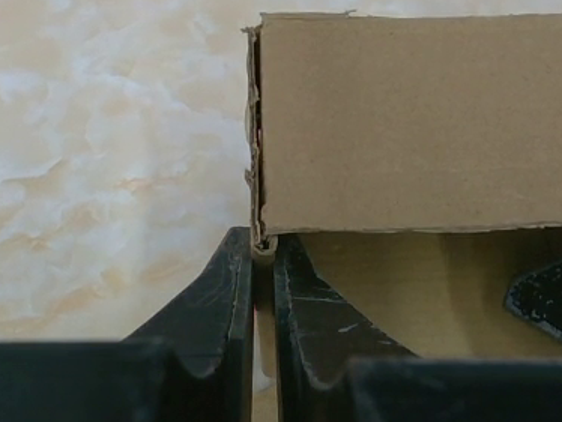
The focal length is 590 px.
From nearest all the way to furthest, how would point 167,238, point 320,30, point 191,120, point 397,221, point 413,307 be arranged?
point 397,221
point 320,30
point 413,307
point 167,238
point 191,120

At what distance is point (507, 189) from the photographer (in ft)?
0.385

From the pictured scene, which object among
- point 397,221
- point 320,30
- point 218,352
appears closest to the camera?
point 218,352

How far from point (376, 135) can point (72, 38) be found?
0.207 m

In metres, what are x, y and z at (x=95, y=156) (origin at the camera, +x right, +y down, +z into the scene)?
(-0.080, -0.023, 0.250)

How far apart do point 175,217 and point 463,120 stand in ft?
0.466

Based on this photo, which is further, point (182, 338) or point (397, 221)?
point (397, 221)

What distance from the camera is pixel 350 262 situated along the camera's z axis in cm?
20.8

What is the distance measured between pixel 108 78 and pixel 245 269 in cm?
18.6

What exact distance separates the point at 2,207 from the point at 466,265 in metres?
0.185

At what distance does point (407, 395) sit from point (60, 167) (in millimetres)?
238

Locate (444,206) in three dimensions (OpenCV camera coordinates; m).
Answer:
(0.032, -0.001, 0.116)

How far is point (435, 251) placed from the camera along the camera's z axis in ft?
0.711

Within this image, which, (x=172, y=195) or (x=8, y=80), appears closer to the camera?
(x=172, y=195)

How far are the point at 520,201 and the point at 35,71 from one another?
231 mm

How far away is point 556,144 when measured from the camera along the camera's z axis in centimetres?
12.3

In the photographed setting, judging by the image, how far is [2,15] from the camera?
0.923ft

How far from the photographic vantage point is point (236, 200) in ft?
0.799

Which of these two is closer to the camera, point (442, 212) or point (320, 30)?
point (442, 212)

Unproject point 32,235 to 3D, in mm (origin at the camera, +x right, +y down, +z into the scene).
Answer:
(-100, 10, 234)

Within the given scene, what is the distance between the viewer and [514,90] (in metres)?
0.130

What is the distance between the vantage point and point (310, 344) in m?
0.078

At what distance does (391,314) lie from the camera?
205 millimetres
